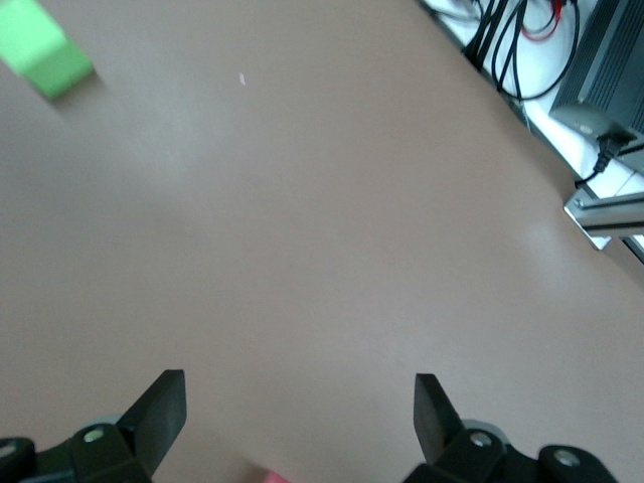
Operator: What is the remaining forward travel for the fingers to reach the green cube? Answer in inches. Round it. Format: JSON
Robot: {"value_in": 9}
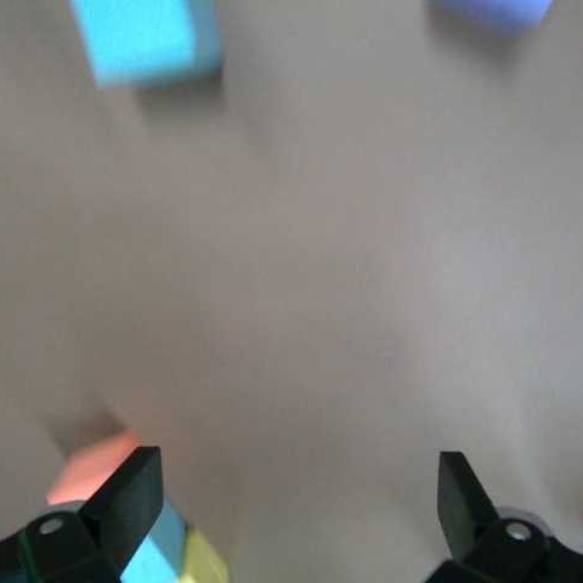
Operator: What is the remaining forward travel for the fingers to reach the orange block @ column 90, row 467? Answer in inches. Round it. Format: JSON
Robot: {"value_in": 9}
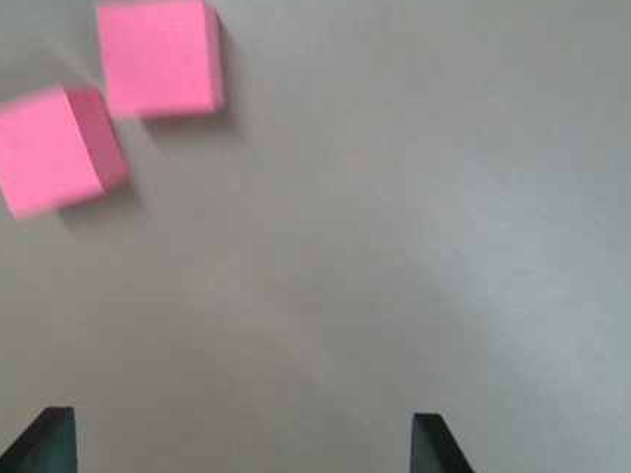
Operator: What is the remaining forward travel for the fingers to reach the pink block @ column 47, row 139? Answer in inches. Round it. Format: JSON
Robot: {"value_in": 7}
